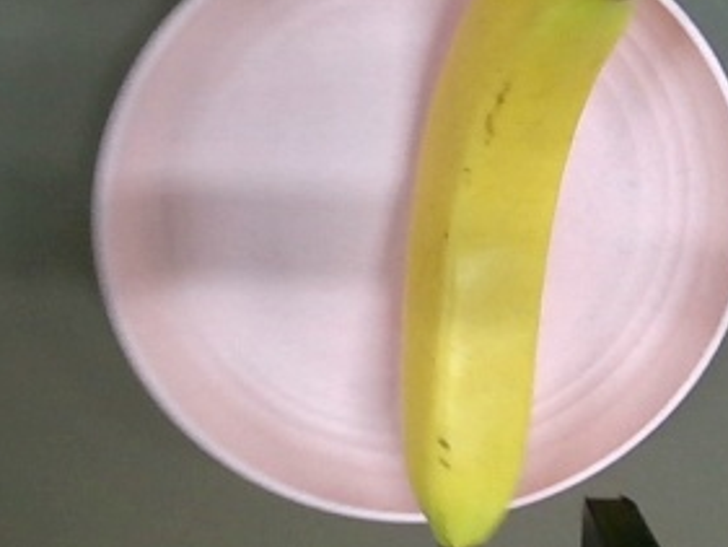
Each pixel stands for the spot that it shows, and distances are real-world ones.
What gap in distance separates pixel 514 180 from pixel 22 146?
0.507 ft

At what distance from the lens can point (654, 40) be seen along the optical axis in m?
0.29

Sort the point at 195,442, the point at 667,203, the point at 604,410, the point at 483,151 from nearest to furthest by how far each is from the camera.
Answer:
the point at 483,151 → the point at 667,203 → the point at 604,410 → the point at 195,442

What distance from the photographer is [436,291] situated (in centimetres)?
30.8

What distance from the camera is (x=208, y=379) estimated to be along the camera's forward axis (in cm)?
32.9

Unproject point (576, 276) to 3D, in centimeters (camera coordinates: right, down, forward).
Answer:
(6.8, 0.0, 32.3)

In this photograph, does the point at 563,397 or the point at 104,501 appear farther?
the point at 104,501

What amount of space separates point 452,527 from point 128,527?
0.12 metres

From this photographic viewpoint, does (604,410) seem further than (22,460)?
No

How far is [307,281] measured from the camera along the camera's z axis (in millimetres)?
323

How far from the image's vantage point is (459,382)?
315 mm

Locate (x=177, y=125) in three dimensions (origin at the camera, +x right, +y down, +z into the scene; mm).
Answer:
(-57, -45, 301)

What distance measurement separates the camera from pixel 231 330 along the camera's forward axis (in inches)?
12.89

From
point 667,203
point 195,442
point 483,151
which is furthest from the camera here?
point 195,442

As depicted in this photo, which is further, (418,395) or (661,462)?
(661,462)

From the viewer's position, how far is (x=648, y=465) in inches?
14.24

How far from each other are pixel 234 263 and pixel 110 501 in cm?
10.6

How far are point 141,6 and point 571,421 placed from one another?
0.625 feet

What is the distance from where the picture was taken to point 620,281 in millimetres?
323

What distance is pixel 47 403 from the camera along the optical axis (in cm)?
34.8

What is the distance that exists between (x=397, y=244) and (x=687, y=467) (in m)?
0.14

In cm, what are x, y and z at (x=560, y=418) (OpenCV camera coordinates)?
(6.4, 4.7, 33.6)

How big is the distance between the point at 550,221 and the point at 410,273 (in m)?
0.05
